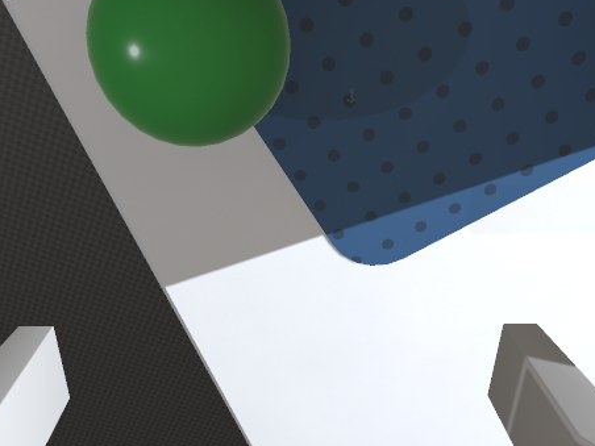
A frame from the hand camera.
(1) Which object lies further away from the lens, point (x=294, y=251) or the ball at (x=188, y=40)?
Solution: Point (x=294, y=251).
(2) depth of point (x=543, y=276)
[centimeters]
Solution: 15.7 centimeters.
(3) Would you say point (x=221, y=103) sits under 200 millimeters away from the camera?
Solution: Yes.
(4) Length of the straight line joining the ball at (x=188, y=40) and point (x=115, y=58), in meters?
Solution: 0.014 meters.
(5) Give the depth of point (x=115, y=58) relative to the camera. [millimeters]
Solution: 90 millimeters.
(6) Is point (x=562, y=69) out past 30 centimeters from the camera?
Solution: No.
